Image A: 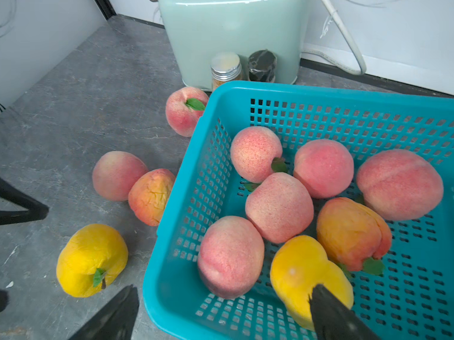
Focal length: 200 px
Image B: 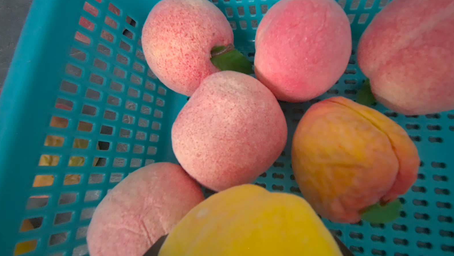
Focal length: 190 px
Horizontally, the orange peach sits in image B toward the right.
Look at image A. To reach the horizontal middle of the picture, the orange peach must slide right.
